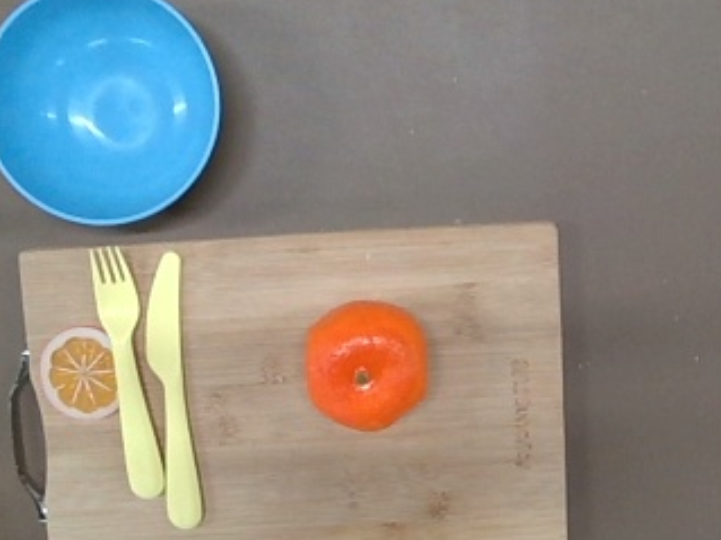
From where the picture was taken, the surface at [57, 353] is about 21.6 inches away.
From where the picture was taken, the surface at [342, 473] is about 21.8 inches away.
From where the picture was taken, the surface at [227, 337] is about 21.5 inches away.
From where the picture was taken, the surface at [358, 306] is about 20.3 inches away.
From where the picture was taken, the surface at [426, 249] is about 21.0 inches away.
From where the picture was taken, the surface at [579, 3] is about 20.7 inches away.
